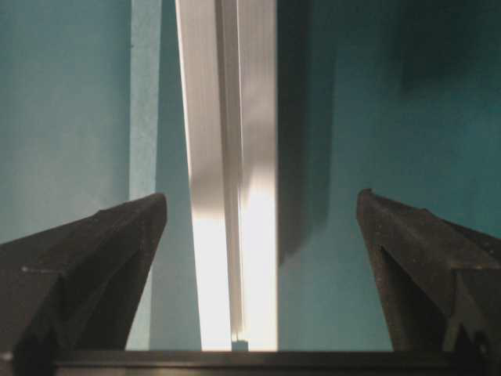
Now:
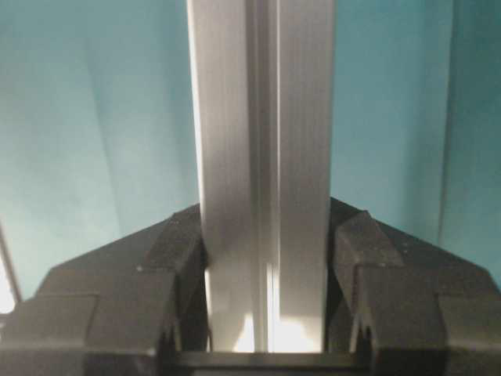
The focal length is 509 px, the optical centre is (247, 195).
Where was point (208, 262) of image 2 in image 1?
moved
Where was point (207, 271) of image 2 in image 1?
moved
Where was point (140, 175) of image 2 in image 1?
out of view
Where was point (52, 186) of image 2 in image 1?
out of view
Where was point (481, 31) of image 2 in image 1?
out of view
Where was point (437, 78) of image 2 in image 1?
out of view
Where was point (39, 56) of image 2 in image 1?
out of view
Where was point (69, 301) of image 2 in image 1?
out of view
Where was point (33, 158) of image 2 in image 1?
out of view
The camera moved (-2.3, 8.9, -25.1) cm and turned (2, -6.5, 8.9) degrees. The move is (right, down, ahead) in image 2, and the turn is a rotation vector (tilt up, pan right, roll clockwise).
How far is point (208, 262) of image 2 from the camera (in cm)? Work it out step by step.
Match in image 1: it moved, so can't triangulate
Depth by eye ≈ 11.8 cm
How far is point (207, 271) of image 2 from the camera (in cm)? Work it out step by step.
Match in image 1: it moved, so can't triangulate
Depth by eye ≈ 11.8 cm
